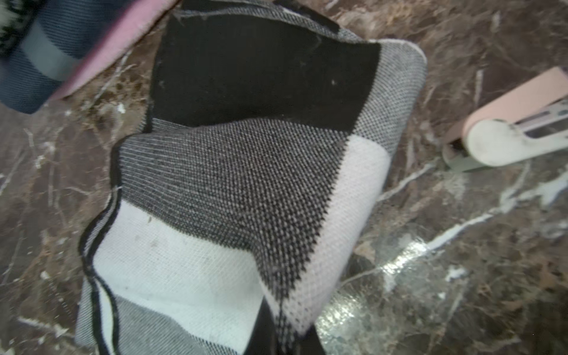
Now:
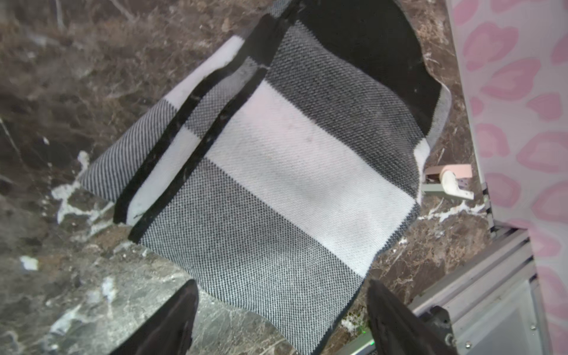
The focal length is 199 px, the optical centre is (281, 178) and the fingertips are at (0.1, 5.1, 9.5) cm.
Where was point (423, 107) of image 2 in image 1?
[352, 93]
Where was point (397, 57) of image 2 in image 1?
[270, 69]
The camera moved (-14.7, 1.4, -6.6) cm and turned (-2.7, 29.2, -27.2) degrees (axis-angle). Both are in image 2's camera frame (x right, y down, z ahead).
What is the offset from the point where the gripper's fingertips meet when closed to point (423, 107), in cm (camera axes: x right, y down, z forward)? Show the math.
Same point in image 1: (352, 93)
Lens distortion: small
Corrected for the turn = (352, 93) rotated by (2.7, -29.2, 27.2) degrees = (282, 106)
Parallax in x = 282 − 423 = -141 px
Pixels from centre = 282 − 281 = 1 px
Depth = (focal length × move right − pixels from centre × move ahead) / parallax = (199 × (-14.7) − 1 × (-6.6)) / (-141) = (-2925.3 − (-6.6)) / (-141) = -2918.7 / (-141) = 20.7 cm
Right of the camera ≈ 14.8 cm
Down from the camera ≈ -6.9 cm
Offset = (right, down, depth) − fingertips = (14.8, -6.9, 20.7) − (0.1, 5.1, 9.5) = (14.7, -12.0, 11.2) cm
Would the fingertips close on that exact spot? no
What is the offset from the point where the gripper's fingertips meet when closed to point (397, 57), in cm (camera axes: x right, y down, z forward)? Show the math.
Same point in image 1: (270, 69)
Lens distortion: small
Corrected for the turn = (270, 69) rotated by (2.7, -29.2, 27.2) degrees = (224, 28)
Parallax in x = 224 − 397 = -173 px
Pixels from centre = 224 − 281 = -57 px
Depth = (focal length × move right − pixels from centre × move ahead) / parallax = (199 × (-14.7) − (-57) × (-6.6)) / (-173) = (-2925.3 − 376.2) / (-173) = -3301.5 / (-173) = 19.1 cm
Right of the camera ≈ 11.1 cm
Down from the camera ≈ -10.8 cm
Offset = (right, down, depth) − fingertips = (11.1, -10.8, 19.1) − (0.1, 5.1, 9.5) = (11.0, -15.9, 9.6) cm
Would the fingertips close on that exact spot? no
